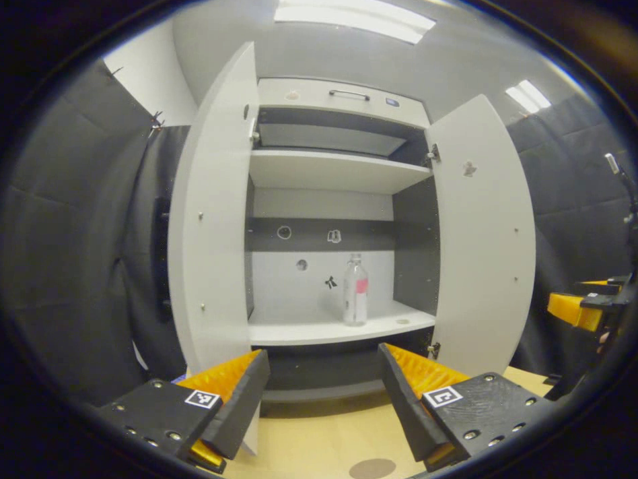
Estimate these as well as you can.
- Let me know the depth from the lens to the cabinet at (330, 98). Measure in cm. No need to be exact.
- about 49 centimeters
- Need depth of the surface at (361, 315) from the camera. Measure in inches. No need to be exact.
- about 20 inches
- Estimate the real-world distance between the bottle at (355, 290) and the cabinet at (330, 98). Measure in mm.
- about 606 millimeters
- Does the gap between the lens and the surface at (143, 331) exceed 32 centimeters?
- yep
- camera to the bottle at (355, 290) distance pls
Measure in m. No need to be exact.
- about 0.51 meters
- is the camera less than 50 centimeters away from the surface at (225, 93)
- yep
